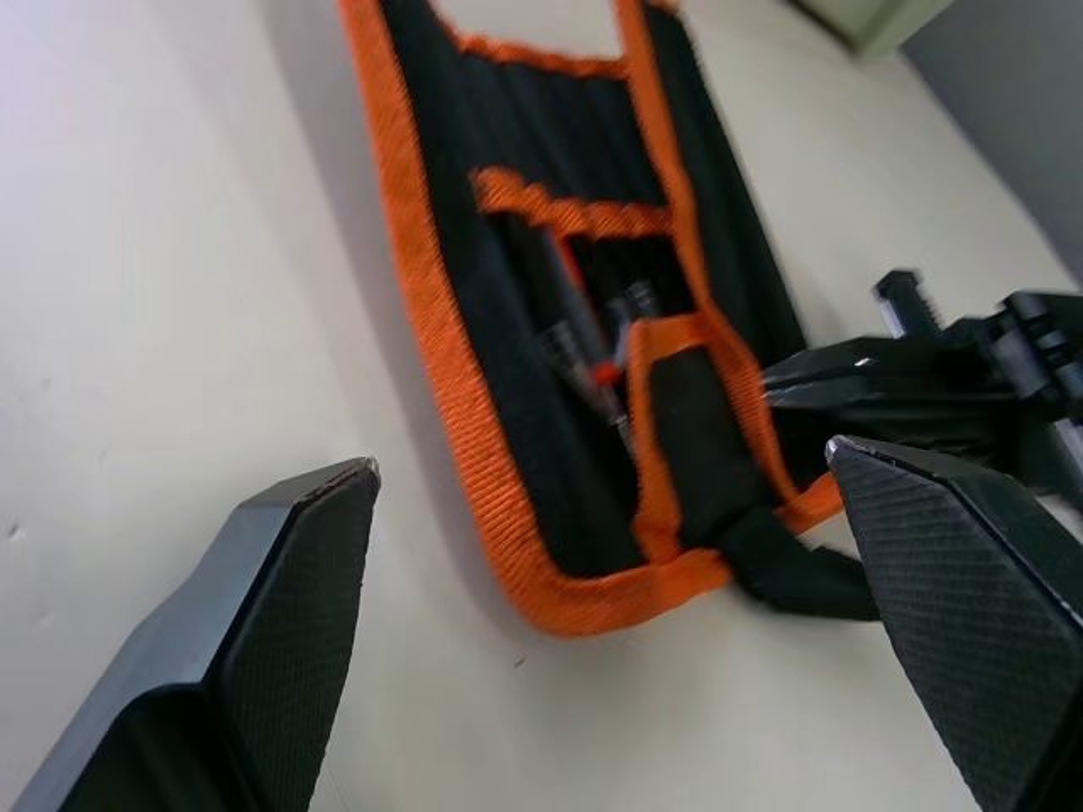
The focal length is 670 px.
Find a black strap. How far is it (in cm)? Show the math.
Location: (787, 576)
Edge pixels: (780, 609), (814, 550)
Size in pixels = sqrt((814 - 780)^2 + (609 - 550)^2) = 68 px
True size: about 1.6 cm
Distance from the camera = focal length * true size / size in pixels = 670 * 1.6 / 68 = 15.8 cm
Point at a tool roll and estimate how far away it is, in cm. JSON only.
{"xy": [599, 305], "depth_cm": 16.2}
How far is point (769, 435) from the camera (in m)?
0.166
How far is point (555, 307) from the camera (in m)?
0.149
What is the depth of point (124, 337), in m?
0.098
